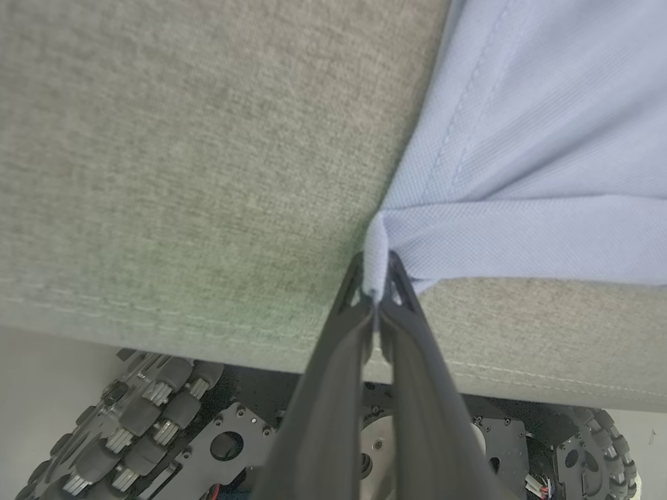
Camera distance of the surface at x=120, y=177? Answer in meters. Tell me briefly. 0.080 m from the camera.
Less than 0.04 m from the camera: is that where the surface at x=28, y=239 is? no
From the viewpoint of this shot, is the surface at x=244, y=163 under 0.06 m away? no
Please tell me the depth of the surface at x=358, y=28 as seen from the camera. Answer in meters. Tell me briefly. Maybe 0.080 m.
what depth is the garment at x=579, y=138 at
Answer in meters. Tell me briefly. Close to 0.099 m.
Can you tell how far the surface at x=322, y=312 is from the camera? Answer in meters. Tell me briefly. Roughly 0.106 m from the viewpoint.
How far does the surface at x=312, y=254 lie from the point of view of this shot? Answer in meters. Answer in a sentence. The camera is 0.098 m from the surface at x=312, y=254.
